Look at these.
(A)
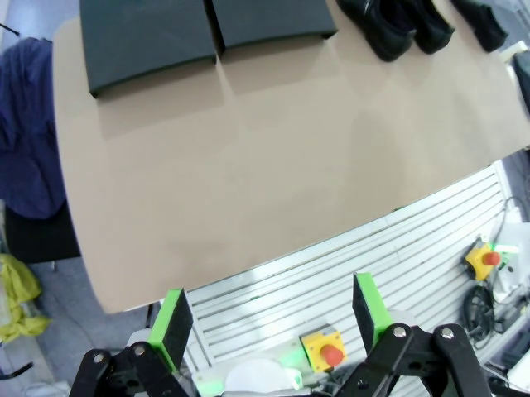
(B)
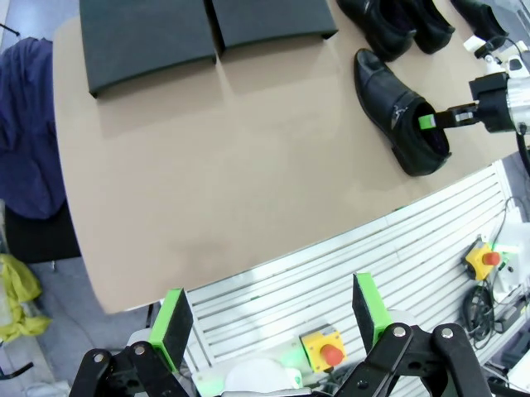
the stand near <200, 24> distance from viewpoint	0.419 m
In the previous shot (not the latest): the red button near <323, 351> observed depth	0.533 m
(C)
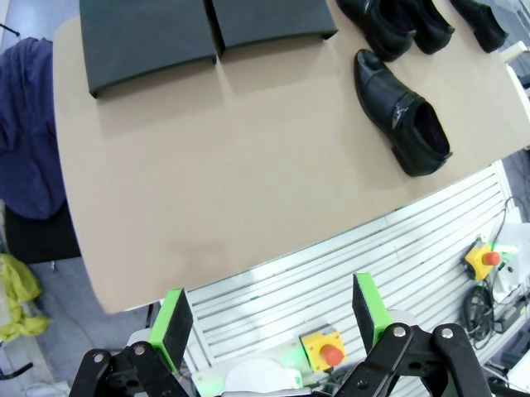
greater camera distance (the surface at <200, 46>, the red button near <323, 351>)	The red button near <323, 351>
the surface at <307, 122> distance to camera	0.513 m
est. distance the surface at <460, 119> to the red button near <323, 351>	0.602 m
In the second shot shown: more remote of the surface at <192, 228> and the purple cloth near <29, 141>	The purple cloth near <29, 141>
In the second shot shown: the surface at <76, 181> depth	0.432 m
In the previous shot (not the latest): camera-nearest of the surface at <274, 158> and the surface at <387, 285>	The surface at <274, 158>
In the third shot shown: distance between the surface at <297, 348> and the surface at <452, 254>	0.479 m
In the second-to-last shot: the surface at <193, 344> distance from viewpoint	0.567 m
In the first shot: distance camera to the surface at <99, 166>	0.443 m
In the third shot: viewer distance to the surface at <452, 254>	0.694 m
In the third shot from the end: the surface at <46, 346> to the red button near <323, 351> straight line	1.472 m
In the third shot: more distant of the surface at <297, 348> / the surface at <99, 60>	The surface at <297, 348>
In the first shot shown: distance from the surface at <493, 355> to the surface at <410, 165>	0.727 m
